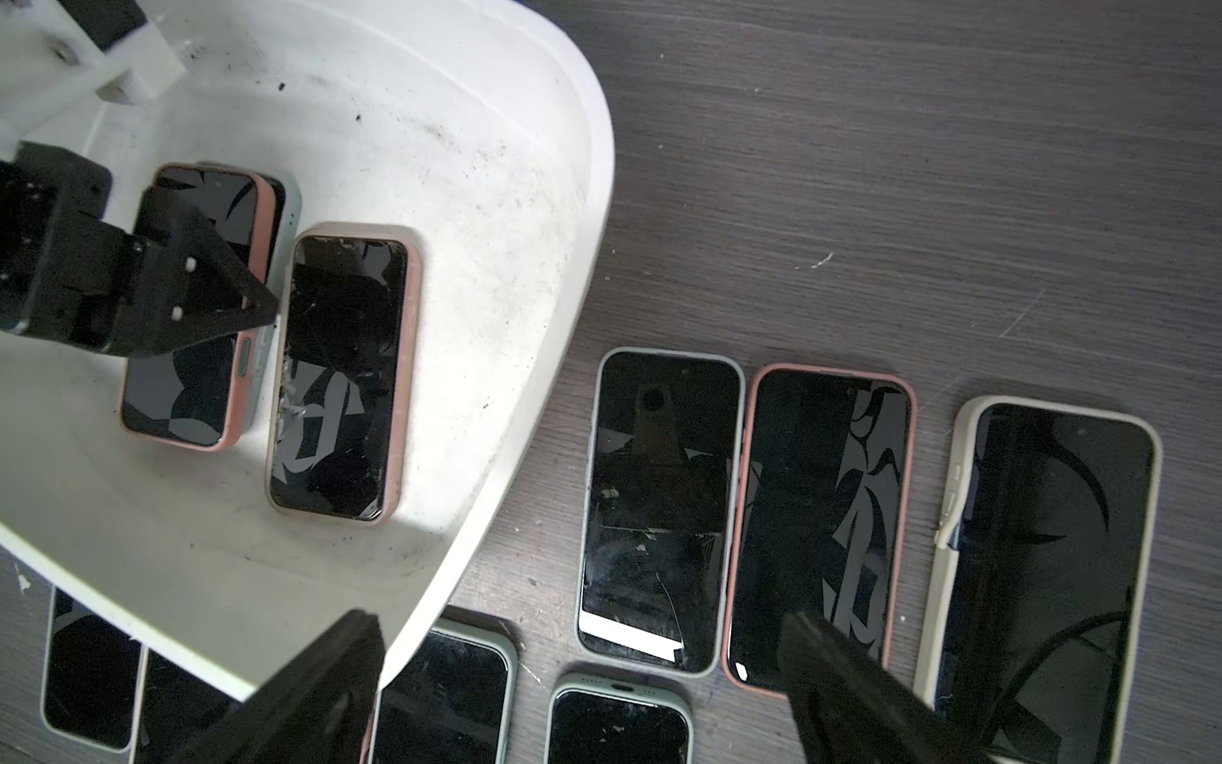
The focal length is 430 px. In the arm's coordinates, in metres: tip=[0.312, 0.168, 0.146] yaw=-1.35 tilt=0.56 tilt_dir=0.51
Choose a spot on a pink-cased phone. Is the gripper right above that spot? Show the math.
Pink-cased phone: pixel (191, 390)
Going straight down, the gripper lands at: (640, 509)
Offset right in the image ≈ -0.252 m
Offset up in the image ≈ 0.057 m
Image right, in the arm's axes = (cos(yaw), sin(yaw)) = (cos(-1.35), sin(-1.35)) = (0.219, -0.976)
Image up, in the arm's axes = (-sin(yaw), cos(yaw)) = (0.976, 0.219)
Move = offset right * image right + offset up * image up = -0.252 * (0.219, -0.976) + 0.057 * (0.976, 0.219) = (0.000, 0.258) m
Goal = tip + move = (0.312, 0.168) + (0.000, 0.258) = (0.312, 0.426) m
Distance to move = sqrt(0.000^2 + 0.258^2) = 0.258 m
Lined up (within 0.02 m)? 0.258 >= 0.02, so no
